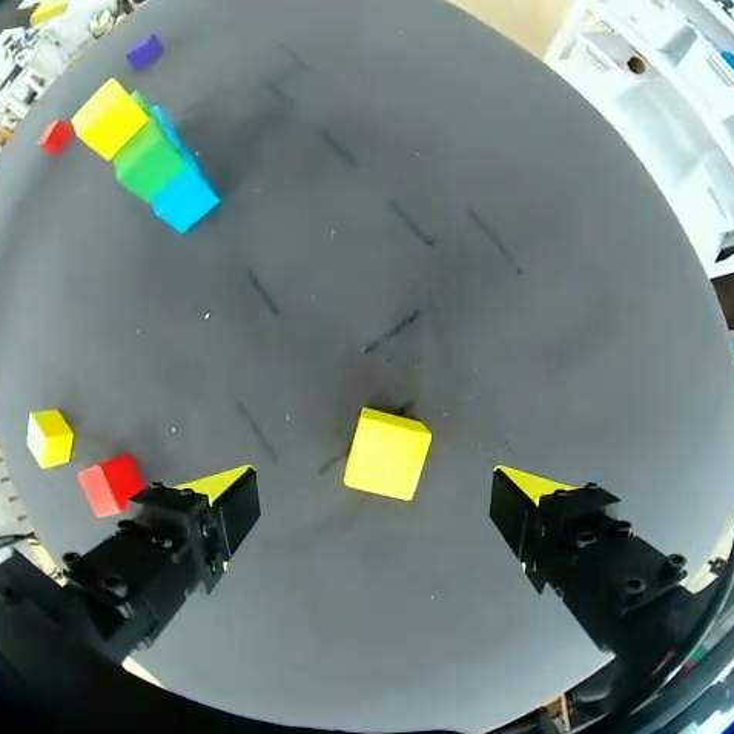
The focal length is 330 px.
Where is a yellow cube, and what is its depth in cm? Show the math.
Pixel: (392, 444)
Endpoints: (353, 445), (422, 465)
Apparent size = sqrt((422 - 353)**2 + (465 - 445)**2) = 72 px
Physical size ~ 3.0 cm
Distance from the camera = focal length * physical size / apparent size = 330 * 3.0 / 72 = 13.8 cm
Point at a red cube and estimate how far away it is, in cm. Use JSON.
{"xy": [119, 472], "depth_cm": 13.5}
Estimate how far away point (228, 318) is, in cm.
15.8
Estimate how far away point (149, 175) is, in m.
0.111
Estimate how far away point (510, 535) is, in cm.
8.7
